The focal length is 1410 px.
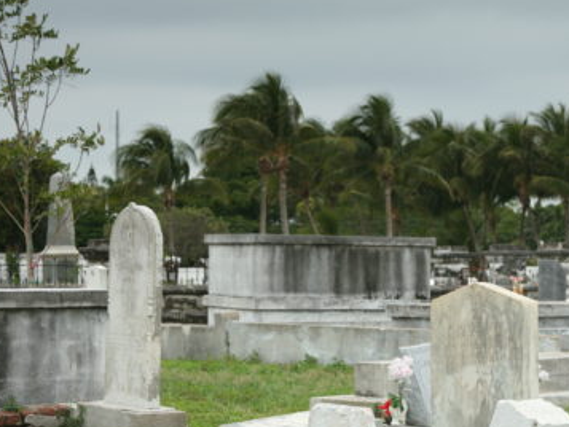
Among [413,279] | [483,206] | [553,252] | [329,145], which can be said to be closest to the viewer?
[413,279]

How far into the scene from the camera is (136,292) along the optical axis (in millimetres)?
13392

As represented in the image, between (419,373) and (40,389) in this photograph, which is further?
(40,389)

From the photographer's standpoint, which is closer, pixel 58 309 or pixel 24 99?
pixel 58 309

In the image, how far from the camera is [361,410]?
6972 mm

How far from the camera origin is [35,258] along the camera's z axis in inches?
1197

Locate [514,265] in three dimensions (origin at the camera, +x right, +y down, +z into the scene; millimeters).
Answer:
(7044, 1589, 43100)

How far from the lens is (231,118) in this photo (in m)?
47.8

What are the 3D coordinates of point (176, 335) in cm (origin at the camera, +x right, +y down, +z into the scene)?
(-181, 204, 2366)

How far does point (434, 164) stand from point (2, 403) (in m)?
44.7

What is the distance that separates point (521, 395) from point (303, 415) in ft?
8.60

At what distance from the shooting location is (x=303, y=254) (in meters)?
26.9

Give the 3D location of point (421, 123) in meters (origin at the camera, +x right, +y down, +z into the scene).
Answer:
(5.95, -3.91, 61.15)

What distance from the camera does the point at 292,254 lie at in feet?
87.9

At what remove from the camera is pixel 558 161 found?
58.0 meters

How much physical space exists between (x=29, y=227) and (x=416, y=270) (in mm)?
8512

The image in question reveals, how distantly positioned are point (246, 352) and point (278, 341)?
2.43 feet

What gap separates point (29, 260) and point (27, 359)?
874 cm

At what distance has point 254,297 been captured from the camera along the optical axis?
87.0 ft

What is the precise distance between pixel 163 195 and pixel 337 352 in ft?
119

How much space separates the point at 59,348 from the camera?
1477cm

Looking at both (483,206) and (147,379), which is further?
(483,206)

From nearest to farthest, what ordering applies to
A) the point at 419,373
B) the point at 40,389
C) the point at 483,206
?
the point at 419,373 → the point at 40,389 → the point at 483,206
